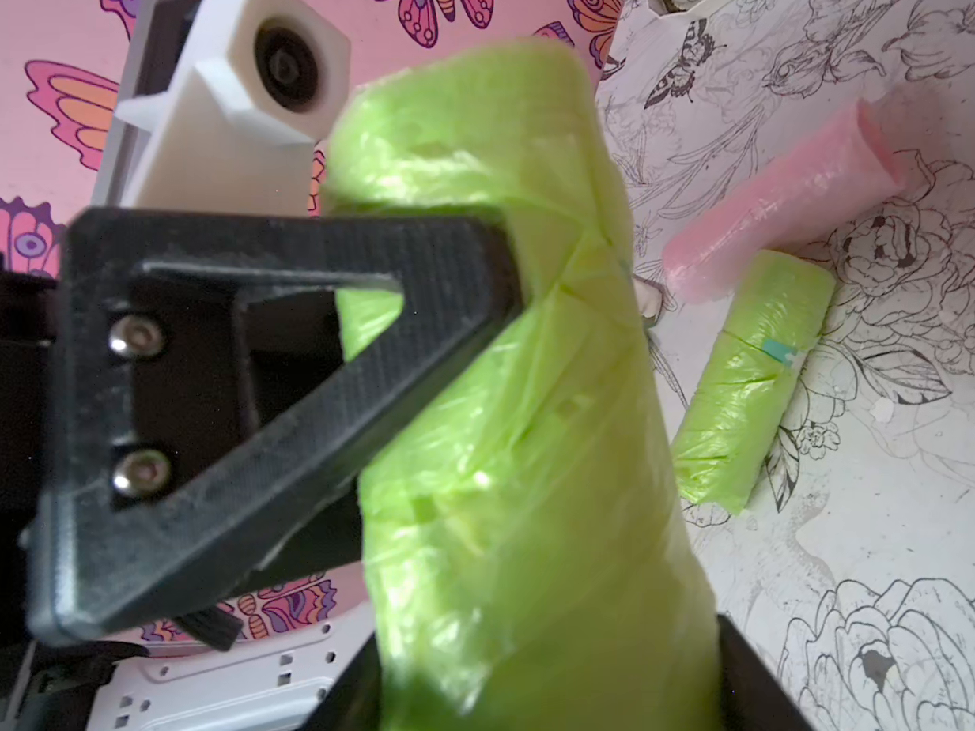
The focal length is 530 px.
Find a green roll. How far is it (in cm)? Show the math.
Position in the image: (769, 337)
Endpoints: (698, 503), (801, 259)
Apparent span = √((801 - 698)² + (503 - 259)²) = 265 px
Real span ≈ 13.9 cm
Depth = focal length · real span / apparent span = 530 · 13.9 / 265 = 27.8 cm
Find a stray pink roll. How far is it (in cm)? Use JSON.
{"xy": [837, 175], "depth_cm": 28.2}
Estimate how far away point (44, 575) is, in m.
0.083
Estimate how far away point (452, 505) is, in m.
0.076
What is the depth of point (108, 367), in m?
0.087
